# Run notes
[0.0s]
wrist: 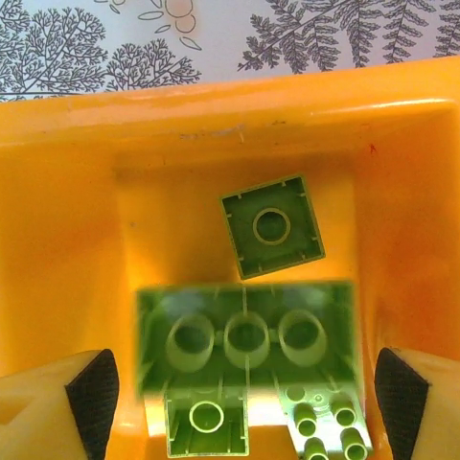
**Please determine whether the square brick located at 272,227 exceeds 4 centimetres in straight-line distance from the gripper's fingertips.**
Yes.

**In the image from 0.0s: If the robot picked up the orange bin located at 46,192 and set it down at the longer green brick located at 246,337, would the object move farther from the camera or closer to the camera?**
Farther.

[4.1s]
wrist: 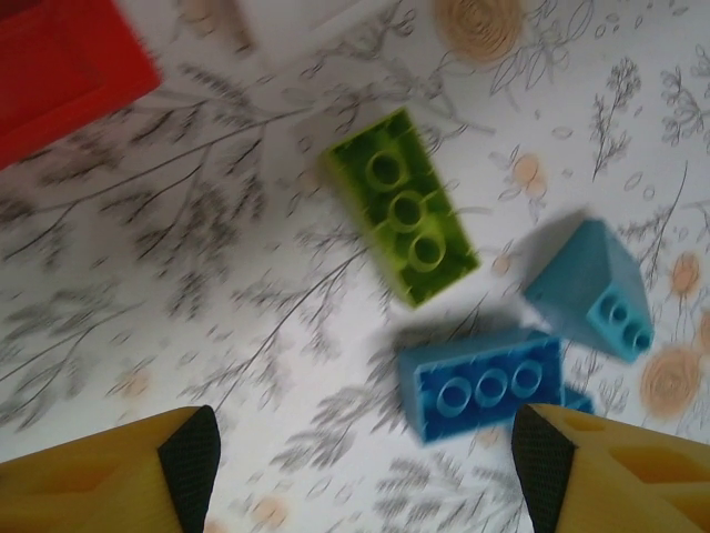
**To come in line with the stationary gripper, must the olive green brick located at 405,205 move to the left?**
Yes.

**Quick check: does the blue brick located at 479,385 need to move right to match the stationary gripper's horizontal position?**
No.

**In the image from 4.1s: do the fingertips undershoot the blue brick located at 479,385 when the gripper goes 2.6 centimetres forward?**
Yes.

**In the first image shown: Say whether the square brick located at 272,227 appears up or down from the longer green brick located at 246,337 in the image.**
Up.

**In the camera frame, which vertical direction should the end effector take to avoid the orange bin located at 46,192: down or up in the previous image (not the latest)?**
Down.

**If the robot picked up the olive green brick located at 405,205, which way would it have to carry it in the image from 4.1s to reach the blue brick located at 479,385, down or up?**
Down.

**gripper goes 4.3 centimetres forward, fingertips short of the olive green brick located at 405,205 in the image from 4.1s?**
Yes.

